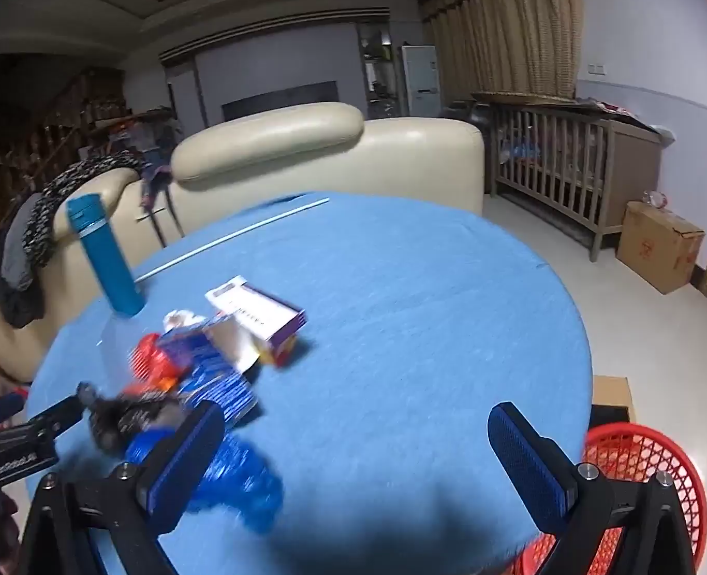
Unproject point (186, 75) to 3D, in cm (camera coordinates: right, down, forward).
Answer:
(-235.3, -305.7, 333.9)

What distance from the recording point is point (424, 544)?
0.497 ft

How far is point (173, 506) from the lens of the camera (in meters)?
0.06

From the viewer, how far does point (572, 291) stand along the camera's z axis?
1.30m

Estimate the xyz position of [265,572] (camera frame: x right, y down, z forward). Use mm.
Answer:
(-59, 186, 141)

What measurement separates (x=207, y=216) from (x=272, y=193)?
19.3 cm

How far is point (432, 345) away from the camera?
1.008 feet

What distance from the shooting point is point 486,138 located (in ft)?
7.64

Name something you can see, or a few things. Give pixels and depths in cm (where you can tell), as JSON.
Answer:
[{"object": "red mesh basket", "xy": [643, 467]}, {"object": "wooden crib", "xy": [566, 166], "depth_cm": 153.4}, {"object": "cardboard box", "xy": [659, 243]}]

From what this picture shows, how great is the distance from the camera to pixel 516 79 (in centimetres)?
231.9

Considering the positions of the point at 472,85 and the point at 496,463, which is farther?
the point at 472,85

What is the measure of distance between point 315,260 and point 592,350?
3.739 ft

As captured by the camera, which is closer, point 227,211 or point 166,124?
point 227,211

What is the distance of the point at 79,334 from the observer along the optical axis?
42.1 centimetres

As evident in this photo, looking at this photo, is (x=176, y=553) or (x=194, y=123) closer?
(x=176, y=553)

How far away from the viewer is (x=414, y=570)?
13.7cm

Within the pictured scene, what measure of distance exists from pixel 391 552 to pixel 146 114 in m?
3.87

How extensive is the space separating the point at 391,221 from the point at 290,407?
426 millimetres
